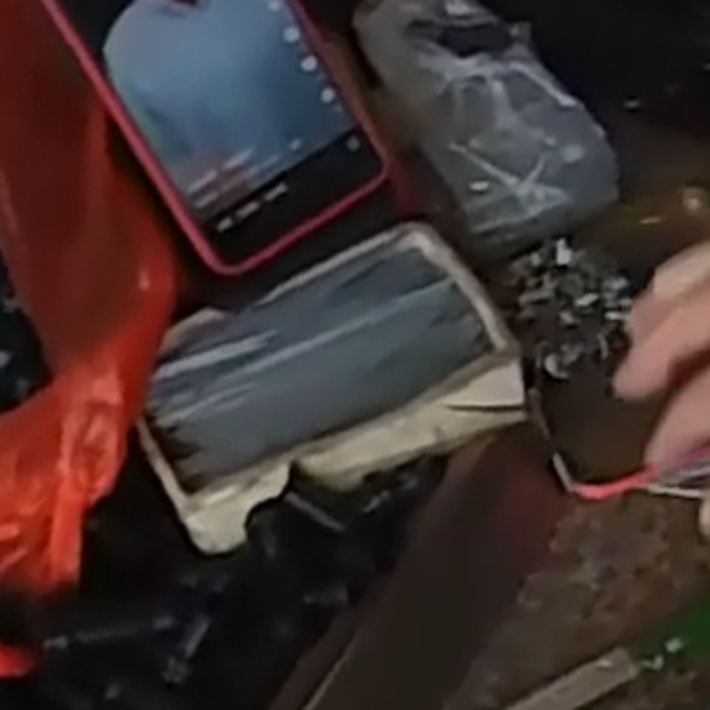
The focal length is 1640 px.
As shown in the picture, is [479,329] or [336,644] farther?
[479,329]

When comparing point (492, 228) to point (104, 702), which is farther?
point (492, 228)

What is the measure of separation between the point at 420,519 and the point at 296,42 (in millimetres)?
174

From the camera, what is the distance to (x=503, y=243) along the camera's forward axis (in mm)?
627

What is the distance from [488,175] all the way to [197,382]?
0.13 metres

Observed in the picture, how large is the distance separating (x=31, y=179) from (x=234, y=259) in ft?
0.25

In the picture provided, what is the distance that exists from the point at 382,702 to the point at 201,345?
0.510ft

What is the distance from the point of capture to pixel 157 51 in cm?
55.8

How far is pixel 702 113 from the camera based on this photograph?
64.9cm

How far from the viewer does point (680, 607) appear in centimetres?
51.3

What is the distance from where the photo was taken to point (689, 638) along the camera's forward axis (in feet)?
1.63

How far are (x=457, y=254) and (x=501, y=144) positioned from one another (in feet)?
0.17

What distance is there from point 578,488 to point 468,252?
10.6 cm

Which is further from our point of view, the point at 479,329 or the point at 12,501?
the point at 479,329

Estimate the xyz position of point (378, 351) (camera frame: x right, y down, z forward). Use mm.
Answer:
(8, -1, 589)

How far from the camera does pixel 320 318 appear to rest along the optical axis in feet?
1.96

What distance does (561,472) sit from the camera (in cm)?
55.3

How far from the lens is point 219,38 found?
57.1 cm

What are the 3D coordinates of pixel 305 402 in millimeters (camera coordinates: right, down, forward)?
(-17, 17, 577)

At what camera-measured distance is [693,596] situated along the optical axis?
518 millimetres

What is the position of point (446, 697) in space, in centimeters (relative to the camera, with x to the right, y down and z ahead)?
(2.9, 10.8, 51.9)
